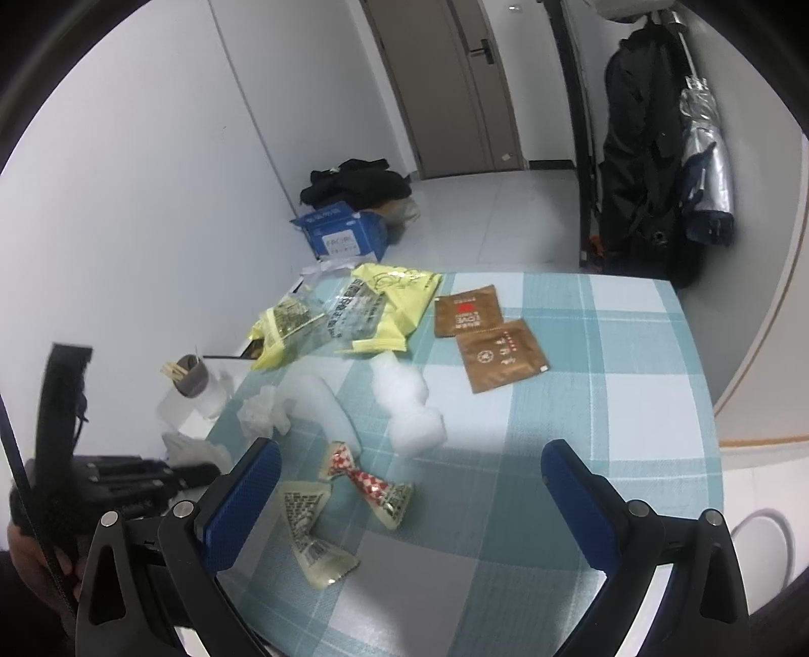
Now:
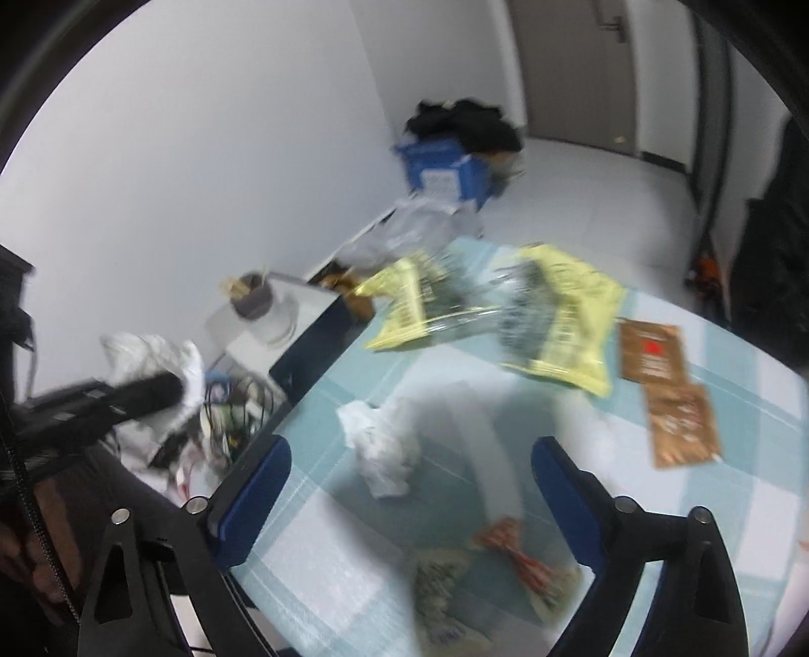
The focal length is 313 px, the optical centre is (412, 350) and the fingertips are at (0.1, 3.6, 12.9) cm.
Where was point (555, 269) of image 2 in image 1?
[378, 277]
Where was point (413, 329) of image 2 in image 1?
[275, 346]
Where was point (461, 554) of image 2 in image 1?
[319, 485]
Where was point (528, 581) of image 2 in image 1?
[367, 494]
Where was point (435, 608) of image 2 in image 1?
[302, 529]
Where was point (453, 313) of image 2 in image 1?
[298, 327]
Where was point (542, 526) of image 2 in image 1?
[374, 453]
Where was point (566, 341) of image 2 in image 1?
[371, 320]
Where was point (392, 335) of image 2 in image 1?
[265, 355]
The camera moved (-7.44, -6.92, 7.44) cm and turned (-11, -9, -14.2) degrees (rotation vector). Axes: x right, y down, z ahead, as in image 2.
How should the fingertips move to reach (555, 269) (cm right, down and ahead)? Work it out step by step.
In image 1: (378, 277)
Lens distortion: too large to triangulate
Depth ≈ 20.9 cm
Right of the camera ≈ 10.7 cm
Down from the camera ≈ -6.0 cm
From the fingertips = (right, down, depth) - fingertips = (10.7, -6.0, 20.9) - (0.1, 3.6, 12.9) = (10.6, -9.6, 8.0) cm
Between the fingers? no
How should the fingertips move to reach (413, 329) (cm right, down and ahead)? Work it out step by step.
In image 1: (275, 346)
Lens distortion: too large to triangulate
Depth ≈ 20.1 cm
Right of the camera = (x - centre x) × depth / focal length = (413 - 412) × 20.1 / 313 = 0.1 cm
Down from the camera = (y - centre y) × depth / focal length = (329 - 350) × 20.1 / 313 = -1.3 cm
From the fingertips = (right, down, depth) - fingertips = (0.1, -1.3, 20.1) - (0.1, 3.6, 12.9) = (0.0, -4.9, 7.2) cm
Between the fingers? no
